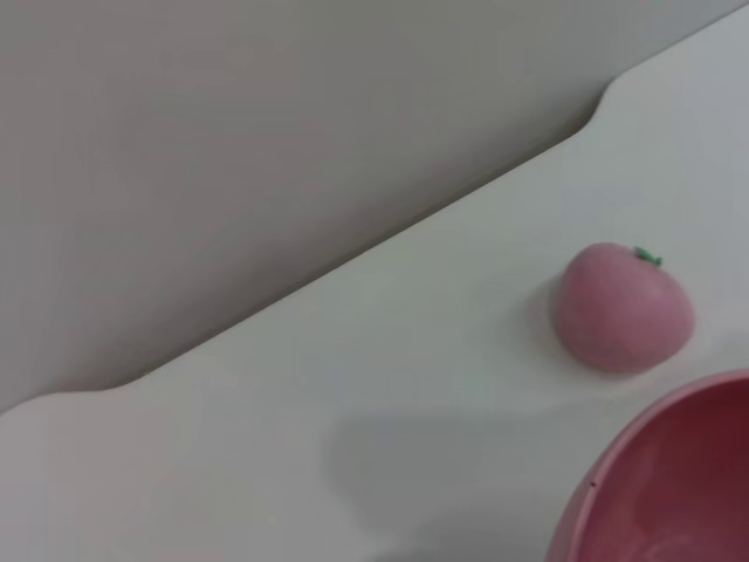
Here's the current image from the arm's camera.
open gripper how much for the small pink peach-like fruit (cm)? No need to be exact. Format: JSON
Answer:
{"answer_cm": 6}
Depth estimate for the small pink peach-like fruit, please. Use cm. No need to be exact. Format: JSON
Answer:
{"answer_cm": 33}
